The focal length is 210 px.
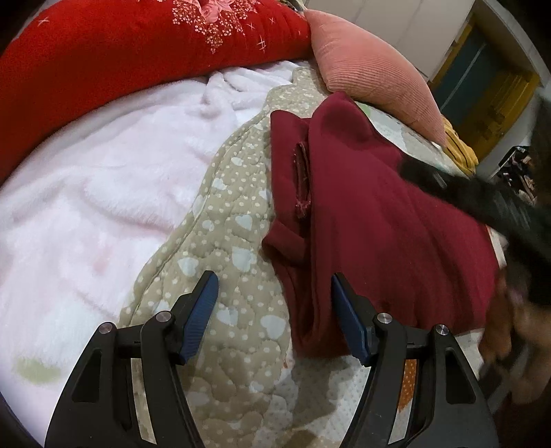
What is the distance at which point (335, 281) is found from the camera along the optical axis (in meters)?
0.106

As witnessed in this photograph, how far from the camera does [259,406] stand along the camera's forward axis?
0.281ft

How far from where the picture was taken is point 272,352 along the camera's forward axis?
0.105 meters

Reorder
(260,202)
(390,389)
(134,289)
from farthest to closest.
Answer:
(260,202)
(134,289)
(390,389)

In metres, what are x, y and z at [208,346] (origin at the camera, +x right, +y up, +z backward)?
(-0.035, -0.066, -0.097)

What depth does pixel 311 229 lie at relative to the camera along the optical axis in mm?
129

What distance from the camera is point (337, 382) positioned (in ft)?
0.328

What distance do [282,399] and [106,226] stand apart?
16.1 centimetres

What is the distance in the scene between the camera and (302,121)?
7.18 inches

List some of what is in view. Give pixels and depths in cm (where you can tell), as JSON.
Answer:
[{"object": "mustard cloth", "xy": [461, 151]}, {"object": "fluffy white blanket", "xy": [87, 193]}, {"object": "bright red embroidered quilt", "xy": [120, 58]}, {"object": "pink corduroy pillow", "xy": [372, 72], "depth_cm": 29.2}, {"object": "dark red garment", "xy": [379, 213]}]

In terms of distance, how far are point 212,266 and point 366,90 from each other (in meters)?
0.404

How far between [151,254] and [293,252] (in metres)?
0.089

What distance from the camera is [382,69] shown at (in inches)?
11.50

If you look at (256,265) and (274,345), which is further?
(256,265)

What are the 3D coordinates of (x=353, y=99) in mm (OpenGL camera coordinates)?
(160, 248, -345)

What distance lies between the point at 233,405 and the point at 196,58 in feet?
1.156

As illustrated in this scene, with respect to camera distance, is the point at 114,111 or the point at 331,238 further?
the point at 114,111

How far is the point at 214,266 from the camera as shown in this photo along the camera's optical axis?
0.401ft
